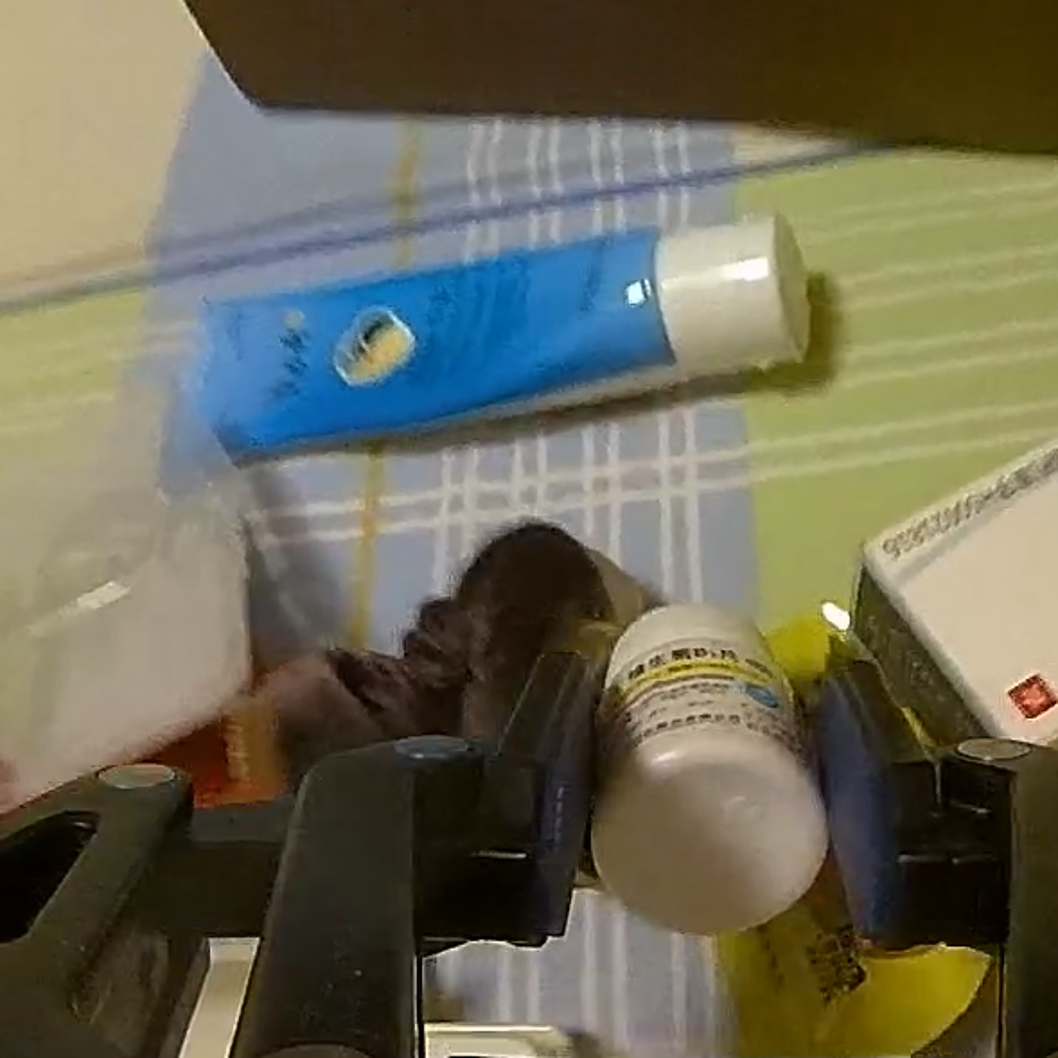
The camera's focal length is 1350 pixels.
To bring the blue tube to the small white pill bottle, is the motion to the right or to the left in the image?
right
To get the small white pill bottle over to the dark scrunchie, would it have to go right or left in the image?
left
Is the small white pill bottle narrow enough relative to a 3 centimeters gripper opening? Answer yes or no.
Yes.
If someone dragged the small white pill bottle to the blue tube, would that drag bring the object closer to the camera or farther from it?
farther
